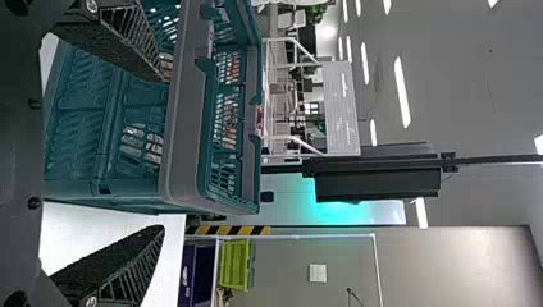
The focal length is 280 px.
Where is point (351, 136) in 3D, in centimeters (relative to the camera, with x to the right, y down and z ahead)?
(45.8, -9.7, 168.0)

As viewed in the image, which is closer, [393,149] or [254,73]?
[254,73]

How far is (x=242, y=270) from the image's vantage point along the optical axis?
1903 mm

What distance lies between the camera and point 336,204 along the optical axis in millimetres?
2301

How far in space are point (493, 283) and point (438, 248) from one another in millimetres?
388

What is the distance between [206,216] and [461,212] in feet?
8.308

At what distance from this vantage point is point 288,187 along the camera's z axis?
94.70 inches

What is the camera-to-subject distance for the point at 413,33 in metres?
4.075

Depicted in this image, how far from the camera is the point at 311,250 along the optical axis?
217.5cm

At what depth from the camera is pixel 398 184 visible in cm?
158.9

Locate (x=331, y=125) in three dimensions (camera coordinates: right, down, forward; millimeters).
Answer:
(342, -163, 1721)

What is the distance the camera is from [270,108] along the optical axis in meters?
1.806

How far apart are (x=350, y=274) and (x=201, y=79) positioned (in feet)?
6.885

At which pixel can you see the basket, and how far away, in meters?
(186, 128), 0.337 meters

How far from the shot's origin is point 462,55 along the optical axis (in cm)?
281.7

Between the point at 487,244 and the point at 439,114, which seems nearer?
the point at 487,244

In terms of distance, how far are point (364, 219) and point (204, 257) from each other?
1262 millimetres

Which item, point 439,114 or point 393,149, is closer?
point 393,149
